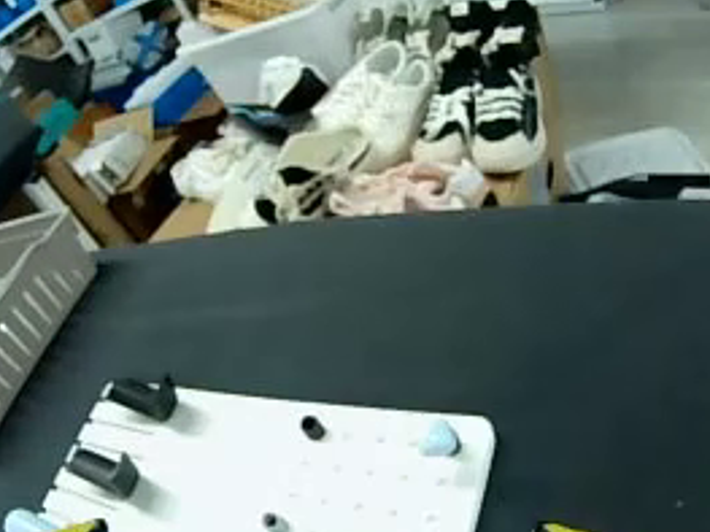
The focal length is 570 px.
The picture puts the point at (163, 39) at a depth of 331.7 cm.
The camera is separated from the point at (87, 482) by 34.7 cm.
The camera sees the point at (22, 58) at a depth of 379.0 cm.
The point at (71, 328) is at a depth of 51.9 cm.
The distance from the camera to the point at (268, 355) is 38.7 cm.
